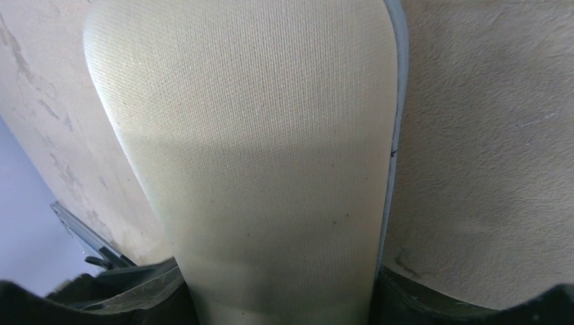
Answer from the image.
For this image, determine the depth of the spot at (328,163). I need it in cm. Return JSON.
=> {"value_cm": 6.6}
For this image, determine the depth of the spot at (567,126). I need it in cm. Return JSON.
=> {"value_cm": 7.5}
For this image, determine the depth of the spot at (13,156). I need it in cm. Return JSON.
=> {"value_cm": 56.9}
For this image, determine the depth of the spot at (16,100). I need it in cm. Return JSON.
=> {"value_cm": 40.9}
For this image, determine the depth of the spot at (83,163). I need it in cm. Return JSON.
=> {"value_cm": 36.6}
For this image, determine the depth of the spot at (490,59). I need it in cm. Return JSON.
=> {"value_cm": 7.8}
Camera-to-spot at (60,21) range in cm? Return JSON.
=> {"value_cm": 21.4}
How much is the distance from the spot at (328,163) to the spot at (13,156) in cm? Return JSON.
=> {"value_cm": 71.5}
